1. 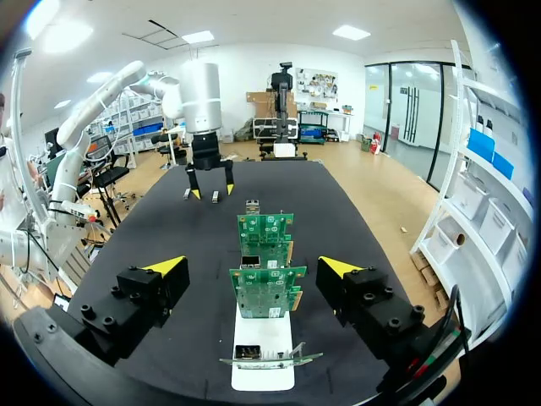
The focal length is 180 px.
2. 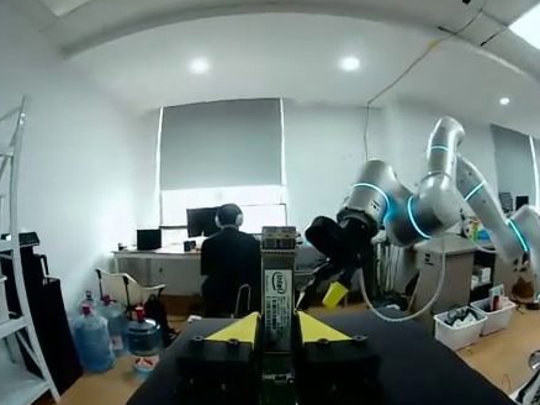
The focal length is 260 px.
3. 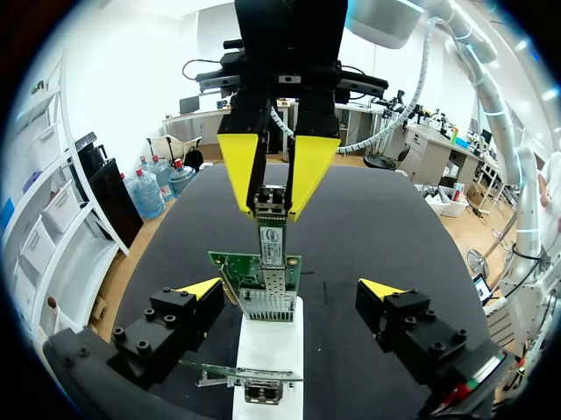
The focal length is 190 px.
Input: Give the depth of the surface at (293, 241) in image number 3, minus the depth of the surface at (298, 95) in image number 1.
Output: -3.2 metres.
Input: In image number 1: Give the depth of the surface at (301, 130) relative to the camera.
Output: About 3.6 metres.
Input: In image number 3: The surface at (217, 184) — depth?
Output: About 0.5 metres.
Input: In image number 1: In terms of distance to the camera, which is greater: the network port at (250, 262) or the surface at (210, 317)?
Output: The surface at (210, 317).
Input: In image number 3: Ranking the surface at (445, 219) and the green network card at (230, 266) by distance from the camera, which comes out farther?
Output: The surface at (445, 219).
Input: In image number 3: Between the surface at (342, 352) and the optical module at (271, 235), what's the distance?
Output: About 0.2 metres.
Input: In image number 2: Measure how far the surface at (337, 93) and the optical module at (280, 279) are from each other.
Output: About 3.4 metres.
